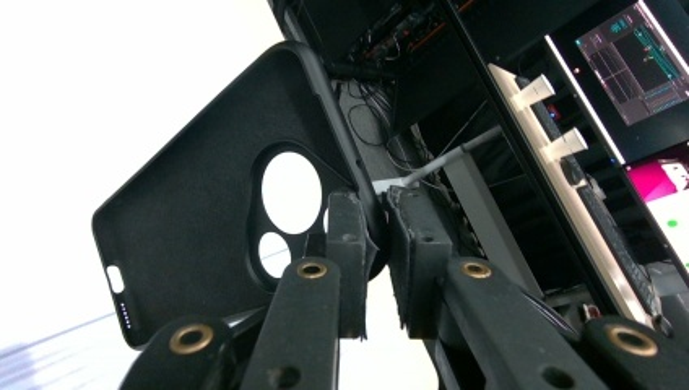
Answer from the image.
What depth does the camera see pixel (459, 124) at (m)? 1.83 m
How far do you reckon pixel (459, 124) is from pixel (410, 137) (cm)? 38 cm
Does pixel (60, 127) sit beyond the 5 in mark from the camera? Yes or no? yes
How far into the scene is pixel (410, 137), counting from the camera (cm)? 216 cm
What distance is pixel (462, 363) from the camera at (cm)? 7 cm
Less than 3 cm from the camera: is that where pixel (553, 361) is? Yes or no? no
